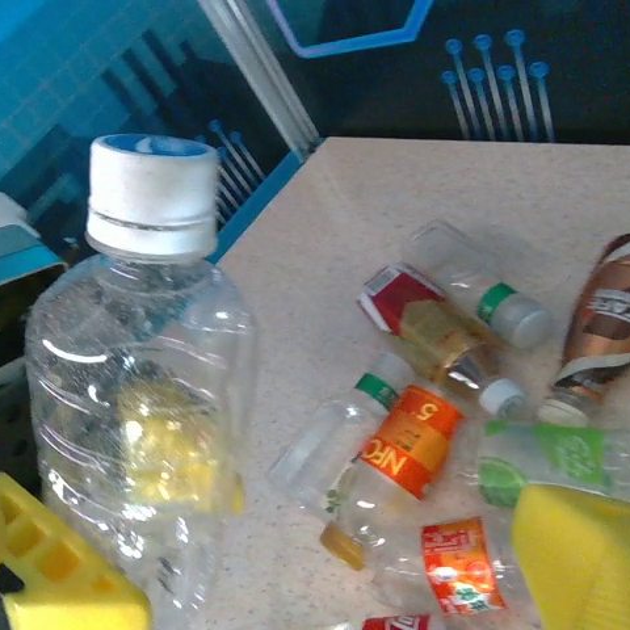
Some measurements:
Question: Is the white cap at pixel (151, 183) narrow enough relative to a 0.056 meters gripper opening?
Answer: yes

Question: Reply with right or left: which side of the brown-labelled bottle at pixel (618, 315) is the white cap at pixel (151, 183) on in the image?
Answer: left

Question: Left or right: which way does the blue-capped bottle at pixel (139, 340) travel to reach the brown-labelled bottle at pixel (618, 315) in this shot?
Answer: right

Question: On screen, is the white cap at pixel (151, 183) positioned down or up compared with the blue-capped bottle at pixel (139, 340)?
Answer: up

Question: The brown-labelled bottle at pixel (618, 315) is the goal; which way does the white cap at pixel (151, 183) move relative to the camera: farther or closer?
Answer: farther

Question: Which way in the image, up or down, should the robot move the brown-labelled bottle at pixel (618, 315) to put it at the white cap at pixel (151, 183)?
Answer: up

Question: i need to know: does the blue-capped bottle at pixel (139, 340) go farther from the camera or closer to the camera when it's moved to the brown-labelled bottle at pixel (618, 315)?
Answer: farther

